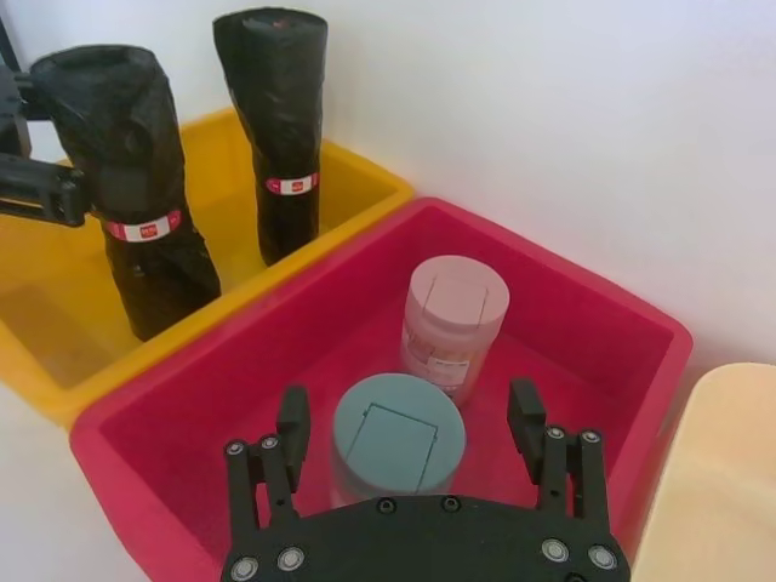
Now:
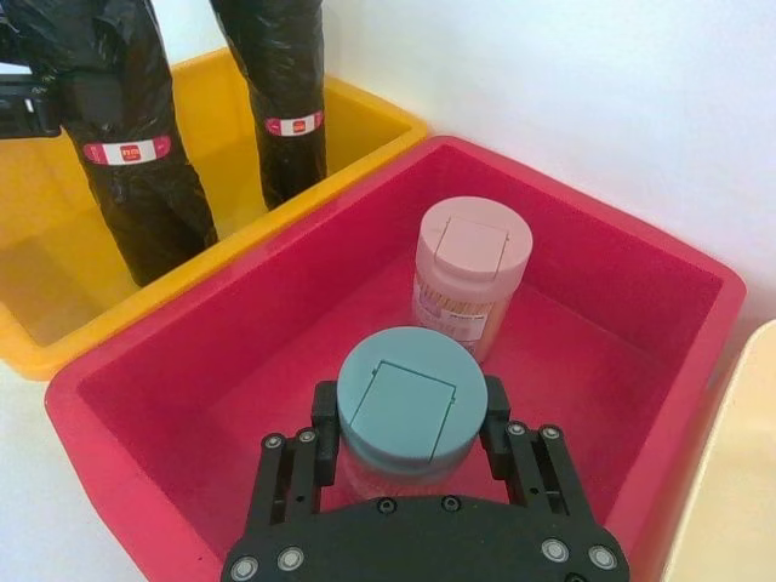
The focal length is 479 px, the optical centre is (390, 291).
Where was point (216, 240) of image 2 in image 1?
[217, 294]
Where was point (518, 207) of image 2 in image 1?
[496, 266]
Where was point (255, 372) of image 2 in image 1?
[252, 414]
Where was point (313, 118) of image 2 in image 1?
[310, 179]
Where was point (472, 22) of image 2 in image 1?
[455, 103]
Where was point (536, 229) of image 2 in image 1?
[512, 286]
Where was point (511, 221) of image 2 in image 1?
[490, 278]
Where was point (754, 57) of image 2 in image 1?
[688, 150]
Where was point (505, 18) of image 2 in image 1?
[483, 102]
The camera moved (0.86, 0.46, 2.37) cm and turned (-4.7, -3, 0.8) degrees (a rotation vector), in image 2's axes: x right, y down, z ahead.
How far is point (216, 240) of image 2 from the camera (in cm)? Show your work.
Match in image 1: (217, 294)
Lens distortion: small
Corrected for the turn = (217, 294) rotated by (4.7, 3, -0.8) degrees = (244, 257)
Shift in x = 244 - 216 = 28 px
Pixels from centre = 244 - 390 = -146 px
Depth = (focal length · move right - pixels from centre · move ahead) / shift = (479 · 0.86 - (-146) · 2.37) / 28 = (411.94 - (-346.02)) / 28 = 757.96 / 28 = 27.1 cm
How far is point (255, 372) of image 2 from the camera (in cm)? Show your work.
Match in image 1: (252, 414)
Lens distortion: small
Corrected for the turn = (252, 414) rotated by (4.7, 3, -0.8) degrees = (282, 373)
Shift in x = 282 - 255 = 27 px
Pixels from centre = 282 - 390 = -108 px
Depth = (focal length · move right - pixels from centre · move ahead) / shift = (479 · 0.86 - (-108) · 2.37) / 27 = (411.94 - (-255.96)) / 27 = 667.9 / 27 = 24.7 cm
